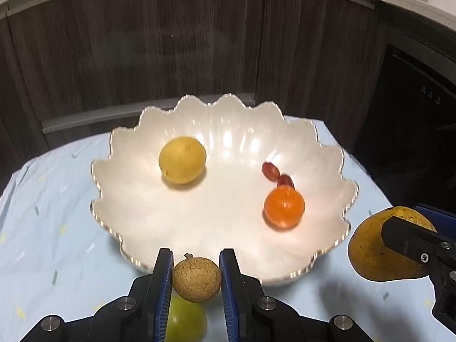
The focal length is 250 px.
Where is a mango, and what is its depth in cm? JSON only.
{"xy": [379, 253], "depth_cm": 12.4}
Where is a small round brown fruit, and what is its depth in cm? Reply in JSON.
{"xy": [197, 279], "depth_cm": 10.4}
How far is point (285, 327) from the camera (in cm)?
6.1
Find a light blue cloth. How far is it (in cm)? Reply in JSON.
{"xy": [35, 242], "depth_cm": 25.8}
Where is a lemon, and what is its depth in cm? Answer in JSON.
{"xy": [183, 164], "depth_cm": 28.3}
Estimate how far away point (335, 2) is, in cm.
43.2
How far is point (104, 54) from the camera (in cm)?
48.3
